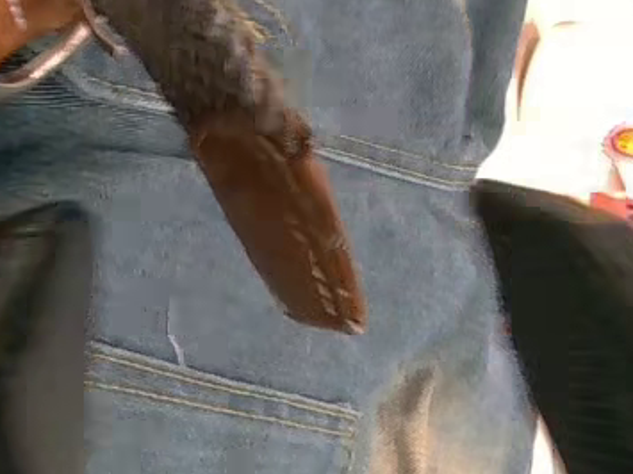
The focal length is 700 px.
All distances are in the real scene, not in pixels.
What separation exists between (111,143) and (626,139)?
1.261ft

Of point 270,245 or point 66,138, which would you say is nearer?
point 270,245

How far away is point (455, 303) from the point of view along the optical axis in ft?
1.041

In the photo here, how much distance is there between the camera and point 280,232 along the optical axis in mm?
115

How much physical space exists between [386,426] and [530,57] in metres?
0.258

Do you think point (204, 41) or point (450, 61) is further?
point (450, 61)

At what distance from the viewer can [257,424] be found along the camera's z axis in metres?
0.220

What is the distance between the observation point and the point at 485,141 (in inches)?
12.65

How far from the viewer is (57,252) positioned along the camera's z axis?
0.079 meters

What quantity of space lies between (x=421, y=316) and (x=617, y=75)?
0.315 m

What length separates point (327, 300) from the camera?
0.407 ft

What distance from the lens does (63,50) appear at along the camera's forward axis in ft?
0.396

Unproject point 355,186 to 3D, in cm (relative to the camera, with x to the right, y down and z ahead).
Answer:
(1.3, -1.9, 25.6)

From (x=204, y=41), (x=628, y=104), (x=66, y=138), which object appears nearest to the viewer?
(x=204, y=41)

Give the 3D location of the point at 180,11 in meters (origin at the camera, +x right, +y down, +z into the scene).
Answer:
(-0.019, -0.033, 0.098)

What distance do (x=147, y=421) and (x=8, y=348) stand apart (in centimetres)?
12.6

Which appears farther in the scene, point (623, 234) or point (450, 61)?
point (450, 61)

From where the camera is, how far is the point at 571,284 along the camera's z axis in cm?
8.1

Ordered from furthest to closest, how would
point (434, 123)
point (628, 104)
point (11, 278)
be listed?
point (628, 104), point (434, 123), point (11, 278)

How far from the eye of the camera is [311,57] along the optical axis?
237 millimetres

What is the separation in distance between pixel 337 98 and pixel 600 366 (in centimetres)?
18.4

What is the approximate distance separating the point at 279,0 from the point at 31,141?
0.107 meters

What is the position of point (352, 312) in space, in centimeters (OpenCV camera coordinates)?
(0.6, 1.3, 12.6)
